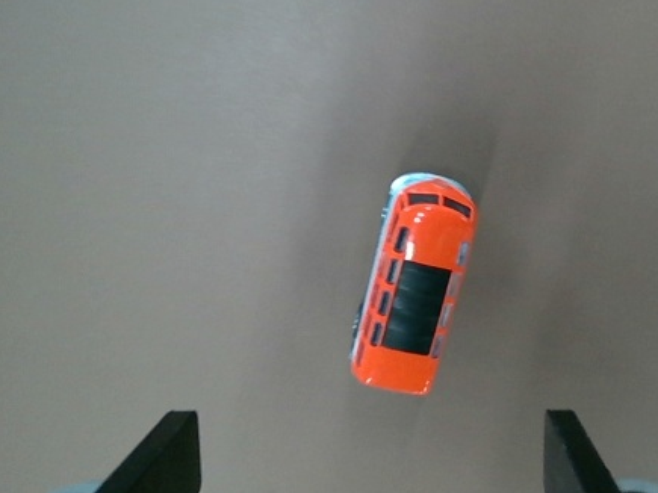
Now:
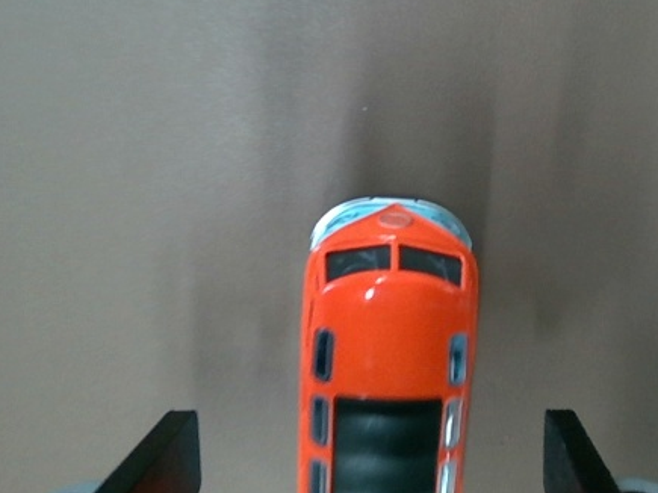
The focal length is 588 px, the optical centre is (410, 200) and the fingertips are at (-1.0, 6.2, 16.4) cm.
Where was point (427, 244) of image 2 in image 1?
[456, 198]
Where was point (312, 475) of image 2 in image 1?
[382, 299]
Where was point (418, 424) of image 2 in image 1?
[438, 279]
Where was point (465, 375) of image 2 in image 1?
[462, 265]
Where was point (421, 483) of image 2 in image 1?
[434, 310]
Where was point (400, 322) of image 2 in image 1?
[439, 230]
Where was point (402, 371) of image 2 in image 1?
[436, 253]
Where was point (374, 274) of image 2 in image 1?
[431, 205]
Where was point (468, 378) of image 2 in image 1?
[465, 267]
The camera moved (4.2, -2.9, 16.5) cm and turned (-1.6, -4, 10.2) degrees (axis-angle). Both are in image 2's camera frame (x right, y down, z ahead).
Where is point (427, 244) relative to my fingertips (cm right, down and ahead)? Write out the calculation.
Same point in image 1: (456, 198)
Lens distortion: small
Corrected for the turn = (456, 198) rotated by (1.6, 4, -10.2) degrees = (495, 170)
Parallax in y = 170 − 244 = -74 px
Pixels from centre = 170 − 200 = -30 px
Depth = (focal length × move down − pixels from centre × move ahead) ÷ parallax = (588 × (-2.9) − (-30) × 16.5) ÷ (-74) = (-1705.2 − (-495)) ÷ (-74) = -1210.2 ÷ (-74) = 16.4 cm
Right of the camera = (x − centre x) × depth ÷ focal length = (427 − 410) × 16.4 ÷ 588 = 0.5 cm
Down from the camera = (y − centre y) × depth ÷ focal length = (244 − 200) × 16.4 ÷ 588 = 1.2 cm
Offset = (right, down, depth) − fingertips = (0.5, 1.2, 16.4) − (-1.0, 6.2, 16.4) = (1.5, -5.0, 0.0) cm
Between the fingers? no
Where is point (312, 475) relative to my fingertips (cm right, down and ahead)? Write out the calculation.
Same point in image 1: (382, 299)
Lens distortion: small
Corrected for the turn = (382, 299) rotated by (1.6, 4, -10.2) degrees = (439, 282)
Parallax in y = 282 − 475 = -193 px
Pixels from centre = 282 − 200 = 82 px
Depth = (focal length × move down − pixels from centre × move ahead) ÷ parallax = (588 × (-2.9) − 82 × 16.5) ÷ (-193) = (-1705.2 − 1353) ÷ (-193) = -3058.2 ÷ (-193) = 15.8 cm
Right of the camera = (x − centre x) × depth ÷ focal length = (312 − 410) × 15.8 ÷ 588 = -2.6 cm
Down from the camera = (y − centre y) × depth ÷ focal length = (475 − 200) × 15.8 ÷ 588 = 7.4 cm
Offset = (right, down, depth) − fingertips = (-2.6, 7.4, 15.8) − (-1.0, 6.2, 16.4) = (-1.6, 1.2, -0.6) cm
Between the fingers? maybe
